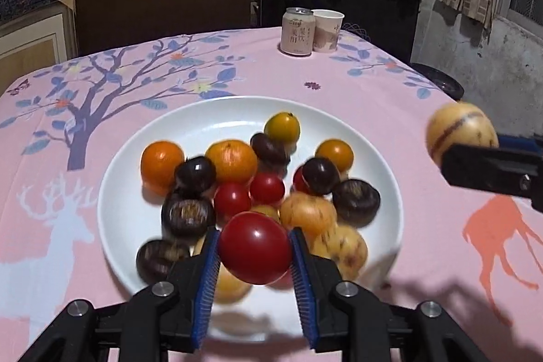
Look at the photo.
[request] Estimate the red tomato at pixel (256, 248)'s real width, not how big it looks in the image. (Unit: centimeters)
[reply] That'd be about 3.1 cm.
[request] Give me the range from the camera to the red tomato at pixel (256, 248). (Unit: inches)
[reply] It's about 4.1 in away.
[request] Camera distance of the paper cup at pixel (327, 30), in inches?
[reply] 20.1 in.
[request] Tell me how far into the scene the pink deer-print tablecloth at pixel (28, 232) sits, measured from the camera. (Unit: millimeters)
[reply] The camera is 203 mm from the pink deer-print tablecloth at pixel (28, 232).
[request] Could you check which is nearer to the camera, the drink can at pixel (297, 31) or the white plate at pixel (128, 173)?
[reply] The white plate is in front.
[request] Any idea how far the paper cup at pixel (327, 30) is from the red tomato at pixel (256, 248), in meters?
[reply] I'd say 0.531 m.
